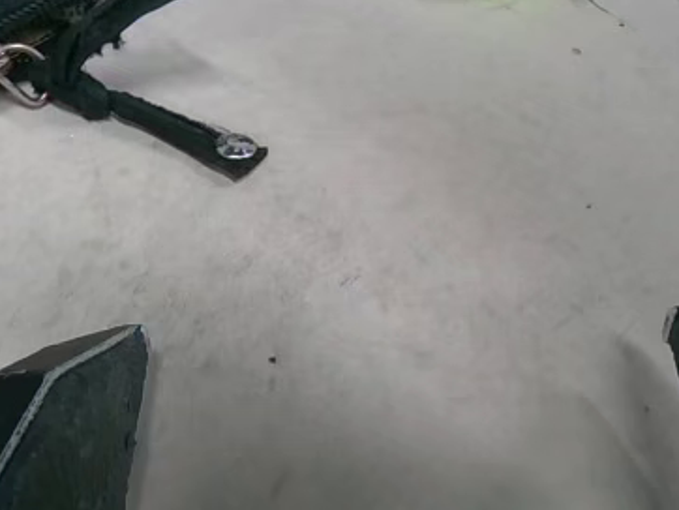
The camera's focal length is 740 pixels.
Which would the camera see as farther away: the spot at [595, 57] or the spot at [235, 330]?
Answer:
the spot at [595, 57]
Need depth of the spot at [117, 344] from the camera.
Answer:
8.9 centimetres
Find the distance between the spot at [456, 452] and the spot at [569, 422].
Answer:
1.7 centimetres
